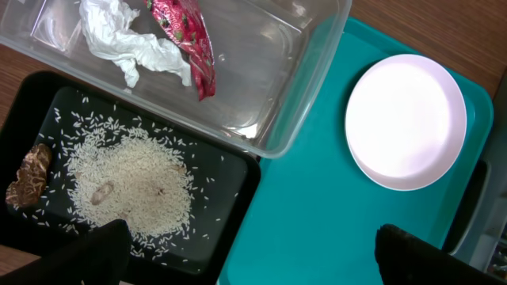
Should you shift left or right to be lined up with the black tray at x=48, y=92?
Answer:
Left, I think.
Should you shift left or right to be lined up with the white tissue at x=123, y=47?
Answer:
Left, I think.
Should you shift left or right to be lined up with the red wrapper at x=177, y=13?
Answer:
Left, I think.
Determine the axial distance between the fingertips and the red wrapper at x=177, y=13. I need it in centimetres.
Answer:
It's 24.5 cm.
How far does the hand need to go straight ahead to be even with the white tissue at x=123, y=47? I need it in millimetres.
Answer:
Something like 216 mm.
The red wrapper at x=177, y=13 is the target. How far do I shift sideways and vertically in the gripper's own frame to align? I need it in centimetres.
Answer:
You'd move 8.6 cm to the left and 7.7 cm up.
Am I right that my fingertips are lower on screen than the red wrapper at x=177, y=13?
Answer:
Yes.
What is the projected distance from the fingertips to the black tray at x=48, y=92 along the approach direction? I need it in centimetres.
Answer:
Looks like 21.6 cm.
